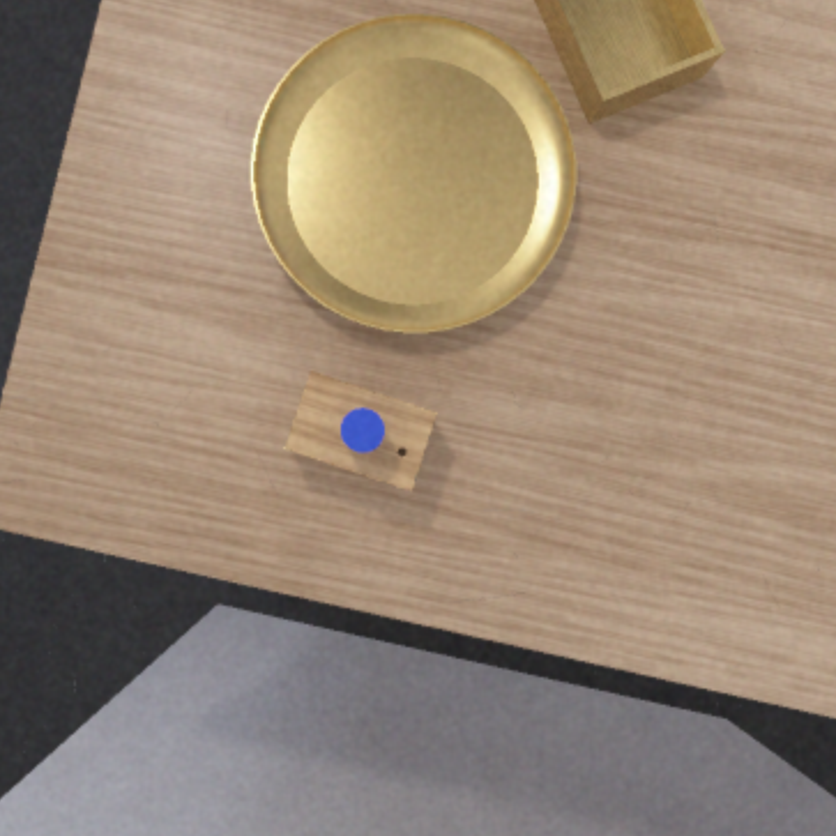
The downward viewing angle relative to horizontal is 84°.
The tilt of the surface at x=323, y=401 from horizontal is 0°.
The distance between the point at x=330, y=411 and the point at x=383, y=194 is 5.6 inches.
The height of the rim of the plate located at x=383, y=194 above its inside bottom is 0.5 inches.
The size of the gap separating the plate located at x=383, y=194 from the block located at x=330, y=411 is 1.5 inches.
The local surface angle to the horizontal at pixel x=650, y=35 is 0°.
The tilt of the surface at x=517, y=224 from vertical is 89°.
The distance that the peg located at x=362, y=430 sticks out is 0.9 inches.
